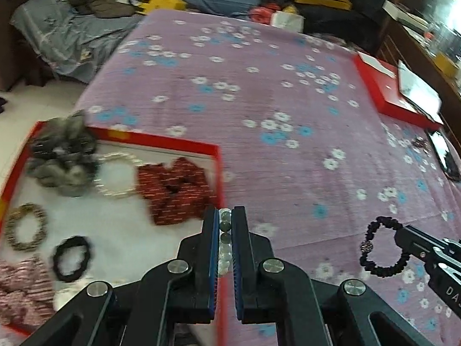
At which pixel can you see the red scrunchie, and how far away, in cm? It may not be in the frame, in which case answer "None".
[177, 190], 28 cm
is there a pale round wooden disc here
No.
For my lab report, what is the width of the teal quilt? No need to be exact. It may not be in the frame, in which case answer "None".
None
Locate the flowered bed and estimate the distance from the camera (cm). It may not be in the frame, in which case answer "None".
[270, 84], 51 cm
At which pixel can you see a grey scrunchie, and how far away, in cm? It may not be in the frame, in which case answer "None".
[63, 156], 26 cm
